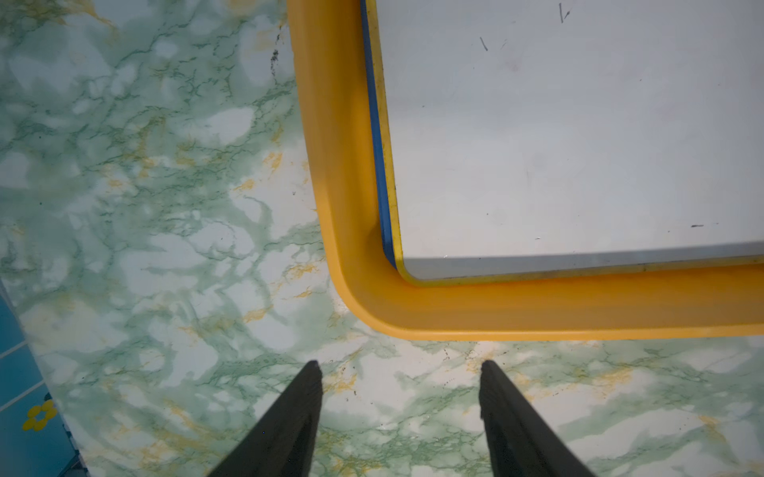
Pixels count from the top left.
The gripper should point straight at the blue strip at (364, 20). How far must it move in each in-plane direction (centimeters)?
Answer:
1.9cm left; 11.9cm up.
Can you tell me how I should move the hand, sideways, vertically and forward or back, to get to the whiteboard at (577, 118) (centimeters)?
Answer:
11.6cm right; 6.7cm up; 11.8cm forward.
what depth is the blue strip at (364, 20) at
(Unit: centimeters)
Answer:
16.9cm.
